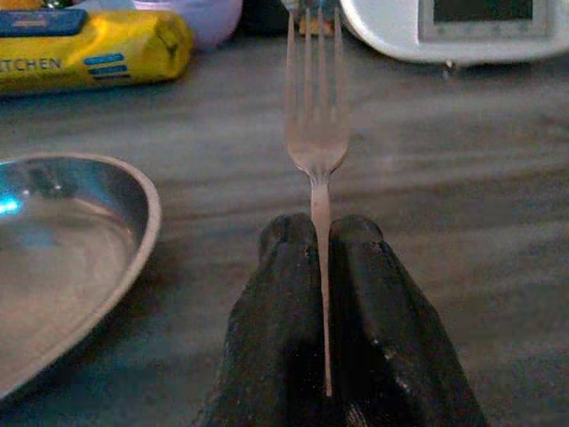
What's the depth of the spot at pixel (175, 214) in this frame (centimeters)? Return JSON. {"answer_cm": 19.2}
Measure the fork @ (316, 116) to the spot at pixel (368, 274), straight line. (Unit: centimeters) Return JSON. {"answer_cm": 7.7}
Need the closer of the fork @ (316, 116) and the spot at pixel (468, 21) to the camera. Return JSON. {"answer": "fork @ (316, 116)"}
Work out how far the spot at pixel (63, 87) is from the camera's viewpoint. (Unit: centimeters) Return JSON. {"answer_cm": 32.3}
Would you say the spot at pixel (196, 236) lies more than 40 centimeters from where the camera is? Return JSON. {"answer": false}
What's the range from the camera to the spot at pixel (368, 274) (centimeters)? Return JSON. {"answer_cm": 6.9}
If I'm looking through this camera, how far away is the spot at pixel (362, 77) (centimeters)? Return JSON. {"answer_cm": 34.2}
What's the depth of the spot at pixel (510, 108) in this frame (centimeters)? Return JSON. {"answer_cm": 28.1}
